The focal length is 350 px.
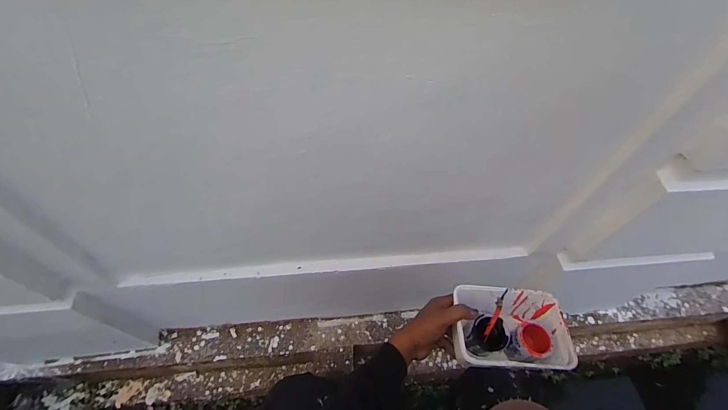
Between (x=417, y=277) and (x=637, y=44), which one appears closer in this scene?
(x=637, y=44)

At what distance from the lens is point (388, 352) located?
0.527 m

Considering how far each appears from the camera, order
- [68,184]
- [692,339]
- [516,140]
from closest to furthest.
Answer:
[68,184] → [516,140] → [692,339]

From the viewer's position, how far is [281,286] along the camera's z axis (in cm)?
123.3

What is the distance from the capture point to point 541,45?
20.87 inches

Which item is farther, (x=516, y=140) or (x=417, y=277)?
(x=417, y=277)

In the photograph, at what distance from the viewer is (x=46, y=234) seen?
0.585 metres

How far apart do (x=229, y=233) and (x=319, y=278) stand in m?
0.688

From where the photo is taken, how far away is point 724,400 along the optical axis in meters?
1.226

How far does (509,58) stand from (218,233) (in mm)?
590

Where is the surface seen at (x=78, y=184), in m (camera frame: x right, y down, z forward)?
(-0.427, -0.031, 0.522)

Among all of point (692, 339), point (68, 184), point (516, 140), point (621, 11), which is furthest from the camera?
point (692, 339)

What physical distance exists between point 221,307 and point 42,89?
0.842 metres

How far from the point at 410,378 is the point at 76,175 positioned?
3.489 ft

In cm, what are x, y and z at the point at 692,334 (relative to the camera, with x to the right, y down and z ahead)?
(113.9, 45.0, 121.1)

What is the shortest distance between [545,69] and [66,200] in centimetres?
76.6

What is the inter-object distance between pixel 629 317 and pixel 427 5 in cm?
113.2

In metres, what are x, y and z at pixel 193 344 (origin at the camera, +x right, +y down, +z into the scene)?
(-0.506, 0.412, 1.035)

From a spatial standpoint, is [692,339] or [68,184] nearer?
[68,184]

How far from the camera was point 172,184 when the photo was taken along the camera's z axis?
532 millimetres

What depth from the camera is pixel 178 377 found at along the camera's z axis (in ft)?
3.649

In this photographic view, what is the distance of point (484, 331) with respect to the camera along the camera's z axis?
1.796ft

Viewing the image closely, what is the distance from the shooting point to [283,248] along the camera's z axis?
0.740 meters
